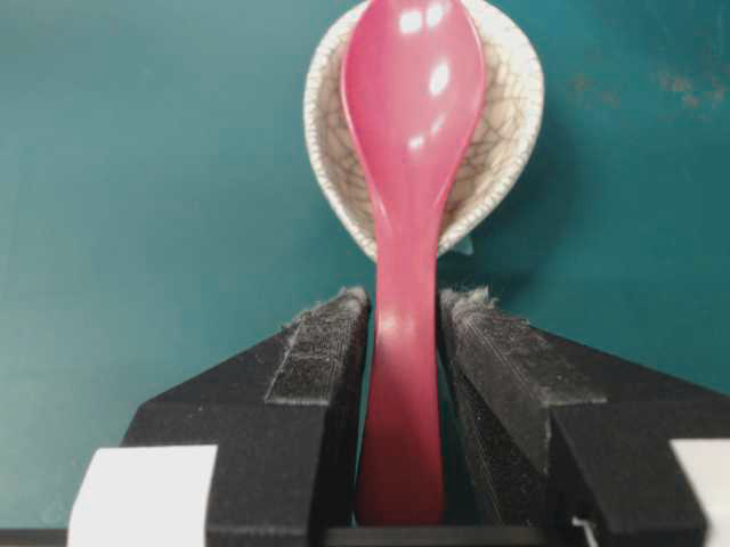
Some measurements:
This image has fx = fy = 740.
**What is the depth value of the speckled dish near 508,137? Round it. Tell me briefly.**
Measured from the camera, the speckled dish near 508,137 is 0.19 metres away.

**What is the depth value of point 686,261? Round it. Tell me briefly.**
Measured from the camera, point 686,261 is 0.20 metres away.

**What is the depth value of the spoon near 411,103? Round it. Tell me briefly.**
Measured from the camera, the spoon near 411,103 is 0.19 metres away.

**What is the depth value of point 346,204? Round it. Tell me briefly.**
Measured from the camera, point 346,204 is 0.18 metres away.

